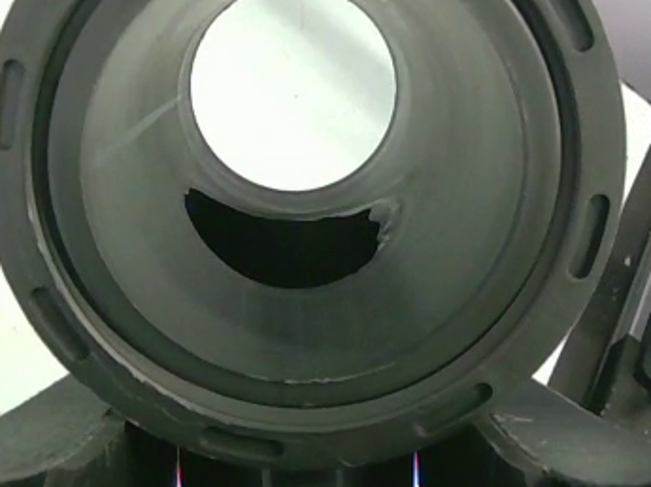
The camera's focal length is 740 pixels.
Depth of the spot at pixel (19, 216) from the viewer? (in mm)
79 millimeters.
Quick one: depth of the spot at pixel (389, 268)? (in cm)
Roughly 11.5 centimeters.
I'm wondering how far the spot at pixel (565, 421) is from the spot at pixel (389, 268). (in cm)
My estimate is 3.6 centimeters.
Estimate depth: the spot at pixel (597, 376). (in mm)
Maybe 523 millimeters.
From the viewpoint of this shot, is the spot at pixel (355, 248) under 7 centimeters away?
nope
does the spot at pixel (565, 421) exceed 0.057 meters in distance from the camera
yep
